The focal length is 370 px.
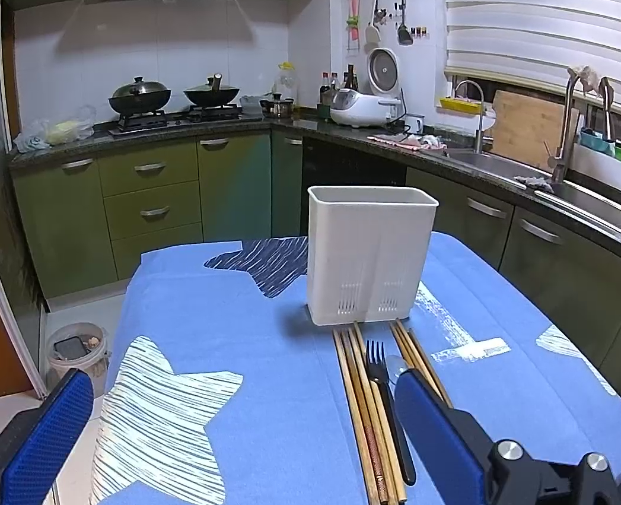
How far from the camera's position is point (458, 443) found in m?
0.075

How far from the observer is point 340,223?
0.378 m

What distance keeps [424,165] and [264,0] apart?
5.766ft

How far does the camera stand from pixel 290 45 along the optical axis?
2190 millimetres

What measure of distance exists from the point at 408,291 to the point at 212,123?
58.54 inches

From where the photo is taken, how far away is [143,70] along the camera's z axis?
1.741 metres

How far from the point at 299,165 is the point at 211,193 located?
45.6cm

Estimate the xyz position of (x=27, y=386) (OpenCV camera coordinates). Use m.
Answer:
(-1.029, 0.497, 0.984)

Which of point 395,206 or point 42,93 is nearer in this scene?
point 395,206

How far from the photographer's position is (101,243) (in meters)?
1.504

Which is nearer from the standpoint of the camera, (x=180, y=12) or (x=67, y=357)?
(x=67, y=357)

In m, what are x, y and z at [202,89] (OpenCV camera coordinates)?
(-0.526, -0.855, 1.701)

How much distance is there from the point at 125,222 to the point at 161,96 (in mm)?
649

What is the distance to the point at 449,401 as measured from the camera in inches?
13.17

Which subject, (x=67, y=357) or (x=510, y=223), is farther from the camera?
(x=67, y=357)

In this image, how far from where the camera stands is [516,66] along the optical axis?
49.03 inches

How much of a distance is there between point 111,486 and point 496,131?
1.597 metres

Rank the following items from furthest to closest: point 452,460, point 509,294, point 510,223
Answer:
1. point 510,223
2. point 509,294
3. point 452,460

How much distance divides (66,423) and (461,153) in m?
1.371

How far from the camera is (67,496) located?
69.8cm

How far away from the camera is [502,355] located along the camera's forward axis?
404 millimetres

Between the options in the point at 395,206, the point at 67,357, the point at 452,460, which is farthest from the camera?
the point at 67,357

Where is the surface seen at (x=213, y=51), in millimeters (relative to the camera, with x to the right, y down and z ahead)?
(-540, -1239, 1940)
